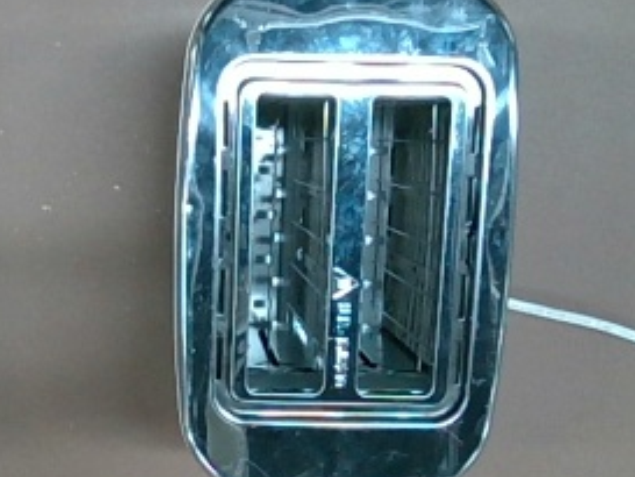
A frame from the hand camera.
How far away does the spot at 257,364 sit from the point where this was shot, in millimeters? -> I'd say 461 millimeters.
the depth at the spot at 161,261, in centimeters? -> Its depth is about 58.4 centimeters.
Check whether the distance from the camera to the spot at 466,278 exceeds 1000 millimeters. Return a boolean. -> false
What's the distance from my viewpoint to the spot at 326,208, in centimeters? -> Somewhere near 42.4 centimeters.
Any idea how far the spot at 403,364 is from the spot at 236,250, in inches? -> That's roughly 4.7 inches.
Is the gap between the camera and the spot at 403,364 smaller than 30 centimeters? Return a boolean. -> false
